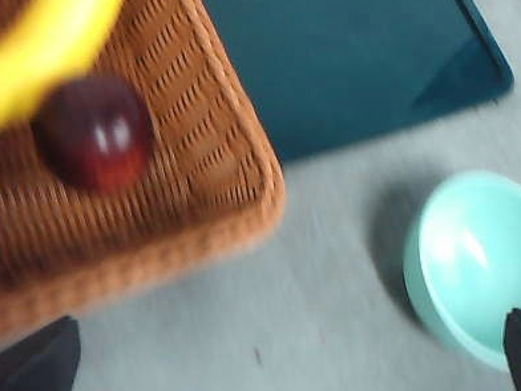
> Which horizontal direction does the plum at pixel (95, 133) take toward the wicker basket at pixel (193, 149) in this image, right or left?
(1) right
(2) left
(1)
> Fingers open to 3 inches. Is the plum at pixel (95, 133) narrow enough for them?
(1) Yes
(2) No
(1)
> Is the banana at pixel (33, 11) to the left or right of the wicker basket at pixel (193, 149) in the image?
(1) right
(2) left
(2)
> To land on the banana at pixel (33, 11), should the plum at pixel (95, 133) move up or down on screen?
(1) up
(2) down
(1)
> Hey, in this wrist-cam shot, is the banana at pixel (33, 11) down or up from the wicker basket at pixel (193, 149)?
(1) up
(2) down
(1)
